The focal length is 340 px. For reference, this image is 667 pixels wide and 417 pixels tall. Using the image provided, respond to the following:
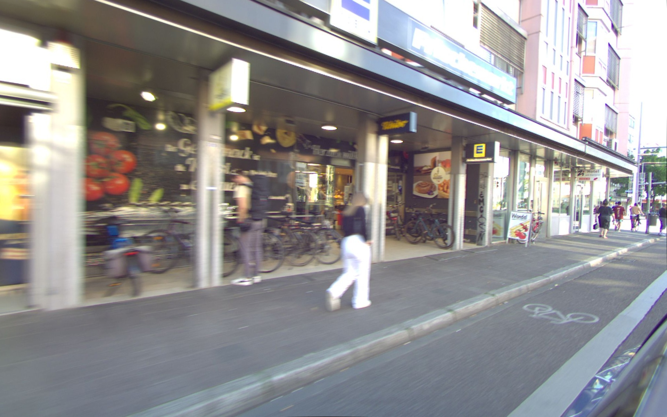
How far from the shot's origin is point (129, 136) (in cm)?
684

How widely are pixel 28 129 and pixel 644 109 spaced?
54650 millimetres

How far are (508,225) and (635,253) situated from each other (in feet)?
12.3

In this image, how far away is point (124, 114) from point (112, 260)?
3818mm

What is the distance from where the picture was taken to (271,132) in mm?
8910

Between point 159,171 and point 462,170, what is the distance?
24.4 ft

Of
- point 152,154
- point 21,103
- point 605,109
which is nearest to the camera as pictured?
point 21,103

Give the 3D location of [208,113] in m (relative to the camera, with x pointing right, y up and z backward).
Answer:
(-1.70, 1.24, -4.88)

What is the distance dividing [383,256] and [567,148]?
28.8 ft

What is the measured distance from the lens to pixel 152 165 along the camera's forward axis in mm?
7157

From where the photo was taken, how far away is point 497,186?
12.7 m

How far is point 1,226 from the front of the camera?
4418mm

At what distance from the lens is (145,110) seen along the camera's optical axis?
7018mm

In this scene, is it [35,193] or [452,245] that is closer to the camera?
[35,193]

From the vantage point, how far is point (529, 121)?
9.15 m

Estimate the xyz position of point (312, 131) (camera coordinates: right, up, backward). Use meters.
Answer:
(-0.46, 1.93, -9.53)

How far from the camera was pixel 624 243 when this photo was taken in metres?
12.5

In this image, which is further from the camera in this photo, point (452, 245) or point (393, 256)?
point (452, 245)

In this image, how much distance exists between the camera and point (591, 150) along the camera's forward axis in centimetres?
1318

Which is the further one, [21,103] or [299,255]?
[299,255]

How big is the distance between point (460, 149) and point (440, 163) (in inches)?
89.8

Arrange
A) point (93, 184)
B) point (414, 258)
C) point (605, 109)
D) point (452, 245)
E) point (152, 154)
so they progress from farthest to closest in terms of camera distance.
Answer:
point (605, 109), point (452, 245), point (414, 258), point (152, 154), point (93, 184)

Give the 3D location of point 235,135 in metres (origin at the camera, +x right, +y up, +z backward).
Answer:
(-2.24, 1.58, -8.25)
